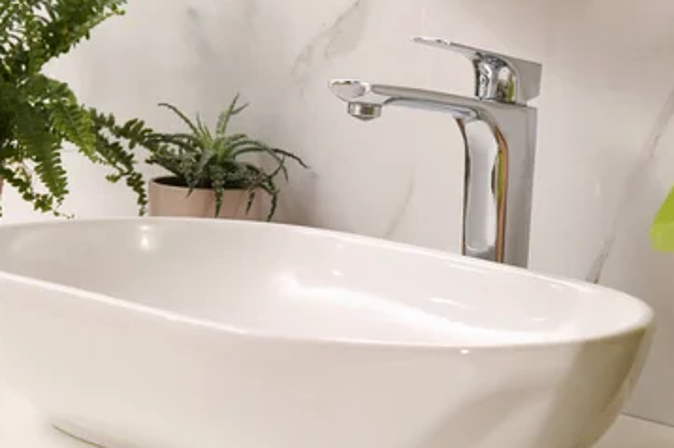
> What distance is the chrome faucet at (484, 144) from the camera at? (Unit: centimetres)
~168.3 centimetres
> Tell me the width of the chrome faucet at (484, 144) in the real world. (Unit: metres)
~0.144 metres
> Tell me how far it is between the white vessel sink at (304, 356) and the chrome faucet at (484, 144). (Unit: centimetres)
~40.0 centimetres
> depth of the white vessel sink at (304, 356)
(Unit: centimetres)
~133.7 centimetres
